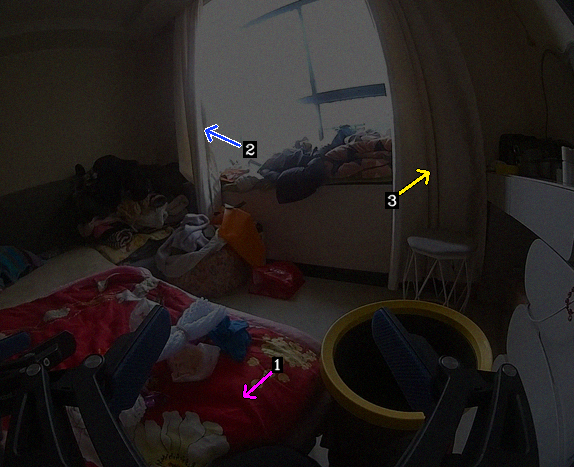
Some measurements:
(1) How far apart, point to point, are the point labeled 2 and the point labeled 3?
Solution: 1635 mm
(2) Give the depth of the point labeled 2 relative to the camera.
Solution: 1819 mm
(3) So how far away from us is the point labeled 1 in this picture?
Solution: 267 mm
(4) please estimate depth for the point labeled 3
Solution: 1086 mm
